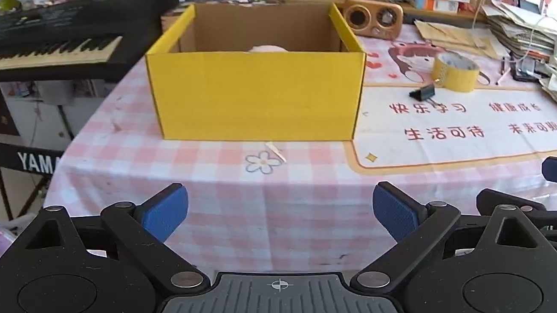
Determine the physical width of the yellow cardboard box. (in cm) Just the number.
23.3

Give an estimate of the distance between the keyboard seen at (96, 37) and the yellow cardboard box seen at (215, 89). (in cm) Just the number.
50.2

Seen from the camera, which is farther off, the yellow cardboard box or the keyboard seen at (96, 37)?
keyboard

